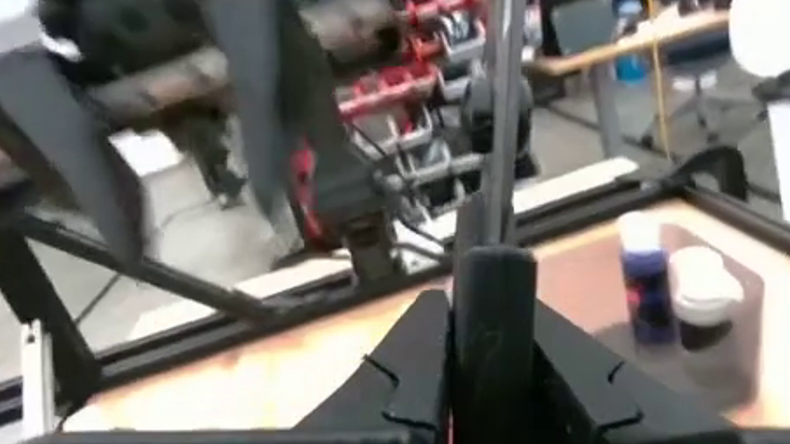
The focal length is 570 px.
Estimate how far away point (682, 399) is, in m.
0.064
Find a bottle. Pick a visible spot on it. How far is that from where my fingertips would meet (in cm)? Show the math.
Where the fingertips would meet: pixel (473, 311), depth ≈ 10.9 cm
Bottle: pixel (644, 257), depth ≈ 42.5 cm
Forward = object depth − fingertip depth = 42.5 − 10.9 = 31.6 cm
Right of the fingertips ≈ 16.0 cm
Down from the fingertips ≈ 1.3 cm
Total distance = √(forward² + right² + down²) = √(31.6² + 16.0² + 1.3²) = 35.4 cm
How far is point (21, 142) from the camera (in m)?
0.170
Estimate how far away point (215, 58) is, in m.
0.201
